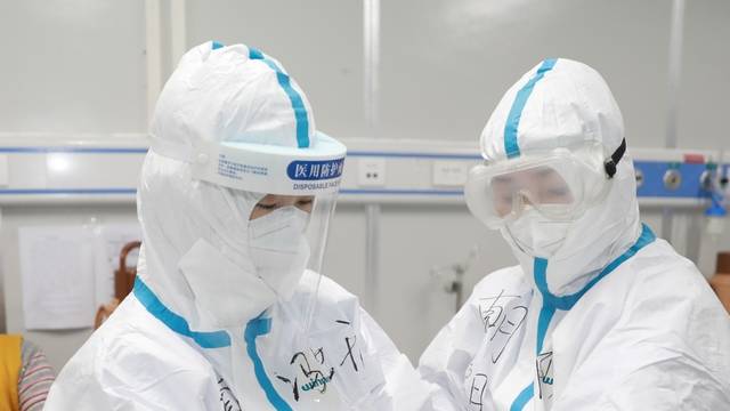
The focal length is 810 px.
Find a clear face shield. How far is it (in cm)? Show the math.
Position in the image: (281, 204)
Endpoints: (256, 145), (308, 328)
Size in the image = sqrt((308 - 256)**2 + (328 - 145)**2) = 190 px
Real size ~ 20.8 cm
Depth = focal length * real size / size in the image = 810 * 20.8 / 190 = 88.7 cm
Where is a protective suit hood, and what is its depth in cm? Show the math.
Position in the image: (203, 207)
Endpoints: (189, 325), (237, 45)
Size in the image = sqrt((237 - 189)**2 + (325 - 45)**2) = 284 px
Real size ~ 30.8 cm
Depth = focal length * real size / size in the image = 810 * 30.8 / 284 = 87.8 cm
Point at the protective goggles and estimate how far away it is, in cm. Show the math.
Position in the image: (542, 184)
Endpoints: (467, 200), (615, 169)
Size in the image = sqrt((615 - 467)**2 + (200 - 169)**2) = 151 px
Real size ~ 18.6 cm
Depth = focal length * real size / size in the image = 810 * 18.6 / 151 = 99.8 cm
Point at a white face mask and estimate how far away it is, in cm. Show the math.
Position in the image: (280, 248)
Endpoints: (280, 298), (281, 208)
Size in the image = sqrt((281 - 280)**2 + (298 - 208)**2) = 90 px
Real size ~ 10.1 cm
Depth = focal length * real size / size in the image = 810 * 10.1 / 90 = 90.9 cm
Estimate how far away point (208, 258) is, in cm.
87.4
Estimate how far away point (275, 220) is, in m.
0.89
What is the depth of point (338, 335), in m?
1.00
